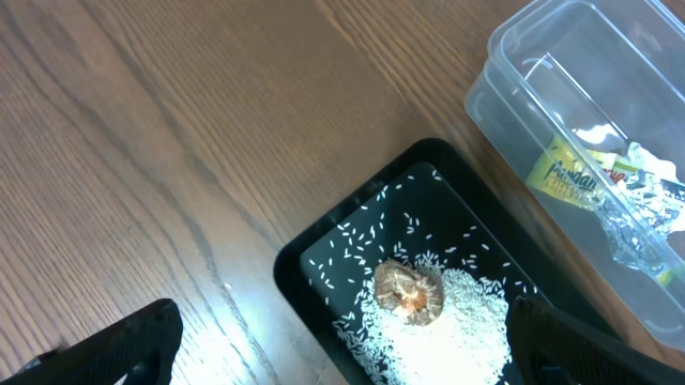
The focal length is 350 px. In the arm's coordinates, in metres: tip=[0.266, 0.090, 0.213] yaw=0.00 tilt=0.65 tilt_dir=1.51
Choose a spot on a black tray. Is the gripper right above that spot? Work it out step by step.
Black tray: pixel (445, 197)
Where the gripper would land: (332, 276)
Offset right in the picture ≈ 0.106 m
Offset up in the picture ≈ 0.075 m
Picture right, in the arm's axes = (cos(yaw), sin(yaw)) = (cos(0.00), sin(0.00)) = (1.000, 0.000)
Picture up, in the arm's axes = (-sin(yaw), cos(yaw)) = (0.000, 1.000)
Move = offset right · picture right + offset up · picture up = 0.106 · (1.000, 0.000) + 0.075 · (0.000, 1.000) = (0.106, 0.075) m
Goal = tip + move = (0.266, 0.090) + (0.106, 0.075) = (0.372, 0.165) m
Length of the move = √(0.106² + 0.075²) = 0.130 m
Lined up (within 0.02 m)? 0.130 ≥ 0.02, so no
